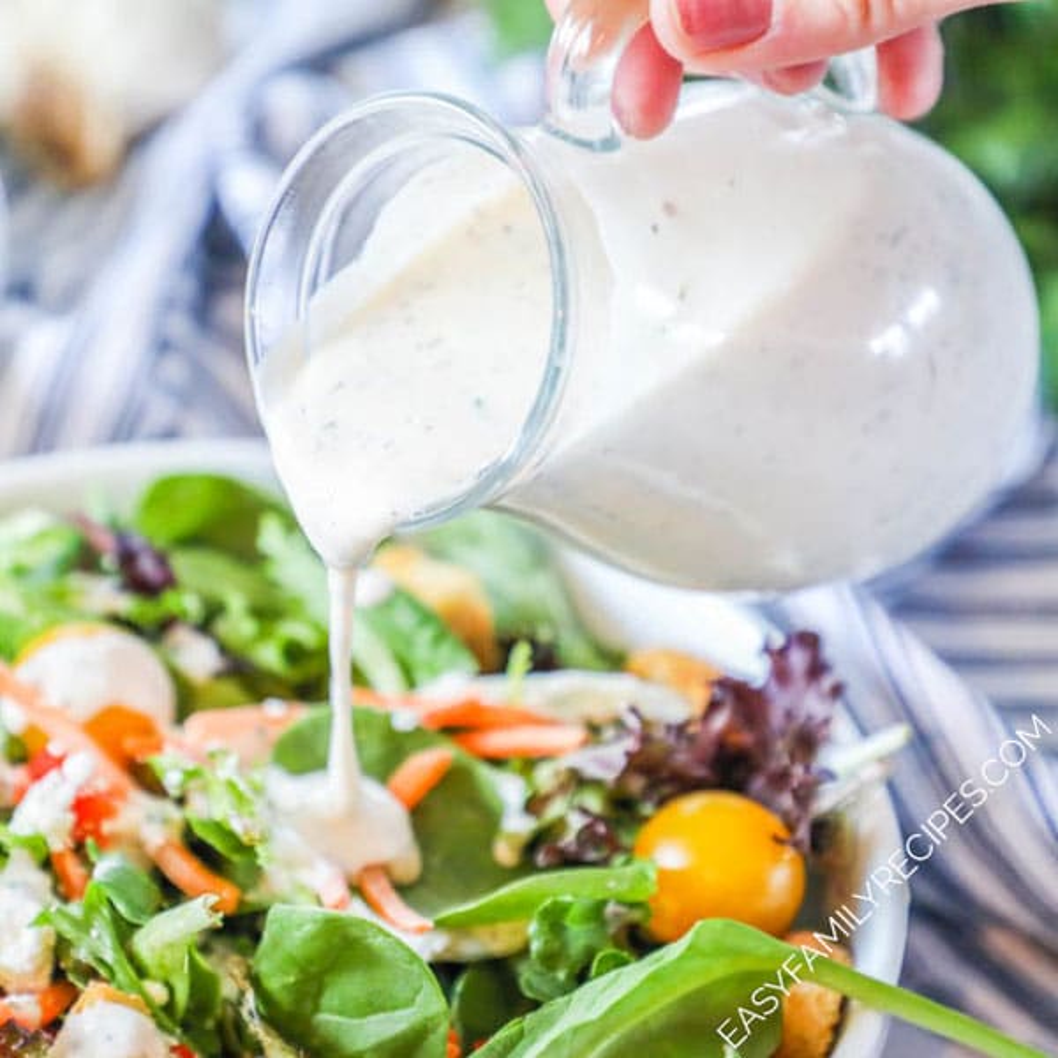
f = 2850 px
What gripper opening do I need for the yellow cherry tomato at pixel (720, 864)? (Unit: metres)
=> About 0.025 metres, judging by the image.
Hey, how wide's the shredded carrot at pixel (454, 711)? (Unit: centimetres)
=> I'd put it at 0.4 centimetres.
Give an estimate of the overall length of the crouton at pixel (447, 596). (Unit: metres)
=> 0.025 metres, roughly.
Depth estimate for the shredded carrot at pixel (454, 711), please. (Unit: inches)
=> 17.3 inches or so.
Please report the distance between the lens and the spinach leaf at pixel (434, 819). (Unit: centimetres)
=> 42.3 centimetres or so.
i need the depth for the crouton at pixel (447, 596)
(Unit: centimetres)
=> Its depth is about 46.8 centimetres.
